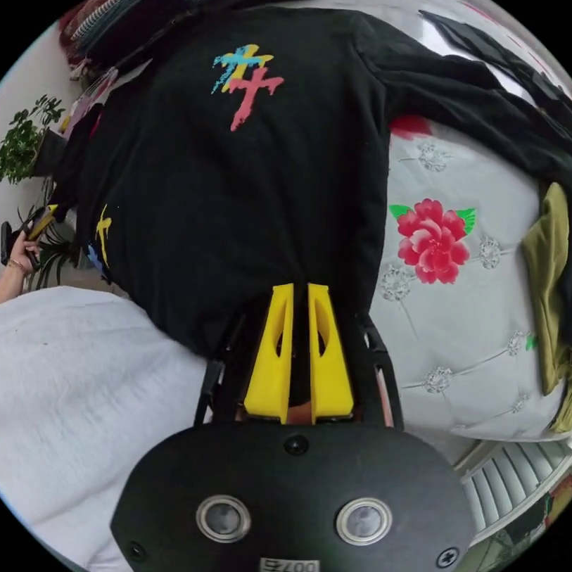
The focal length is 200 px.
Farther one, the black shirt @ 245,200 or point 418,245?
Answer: The black shirt @ 245,200 sits farther back.
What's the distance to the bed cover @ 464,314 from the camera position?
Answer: Roughly 0.142 metres from the viewpoint.
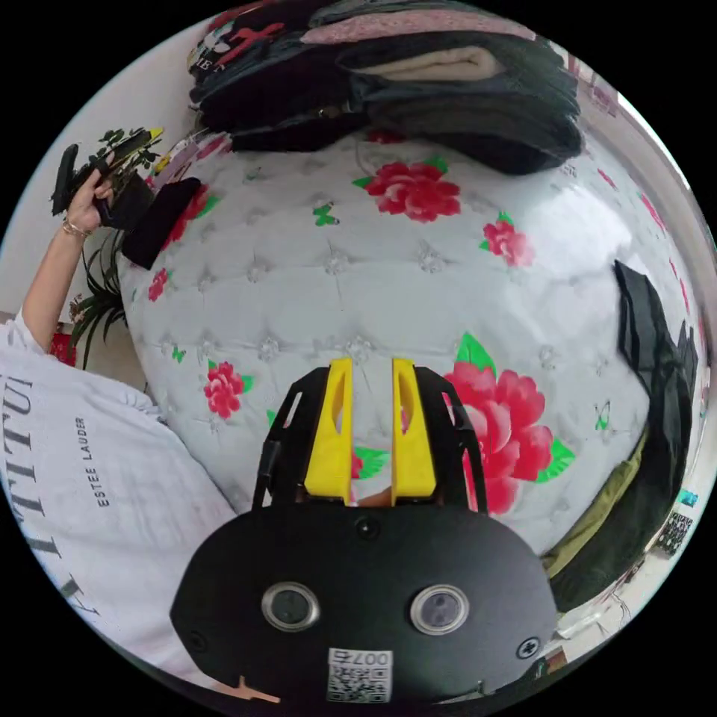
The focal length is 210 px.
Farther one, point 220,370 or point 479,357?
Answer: Point 220,370 sits farther back.
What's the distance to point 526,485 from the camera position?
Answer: Roughly 0.186 metres from the viewpoint.
